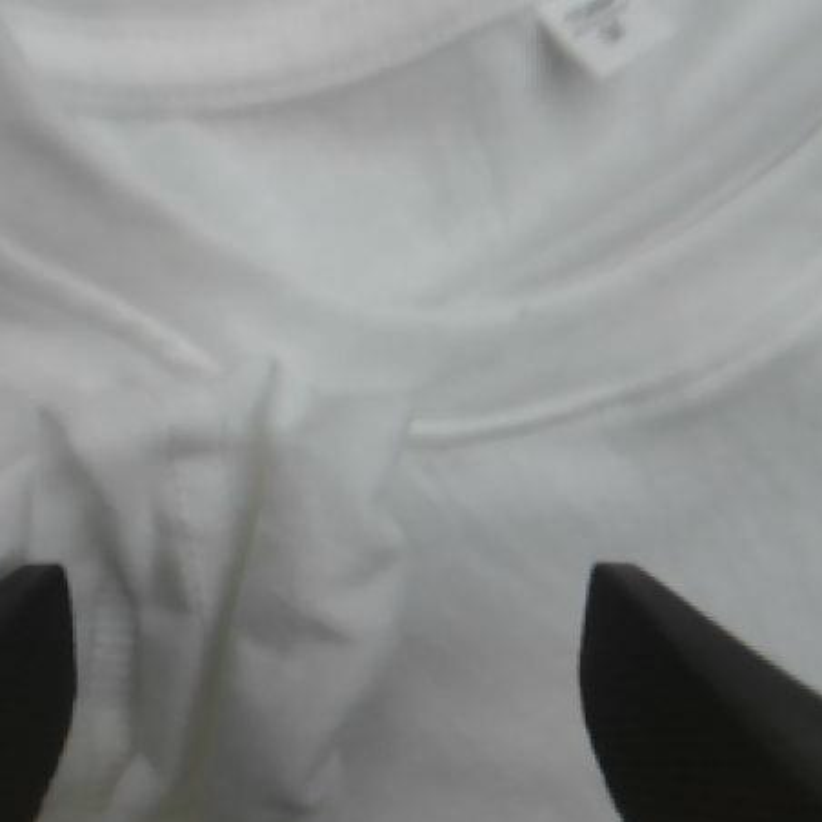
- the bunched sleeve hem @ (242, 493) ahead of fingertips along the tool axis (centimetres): 0.6
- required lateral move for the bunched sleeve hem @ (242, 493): left
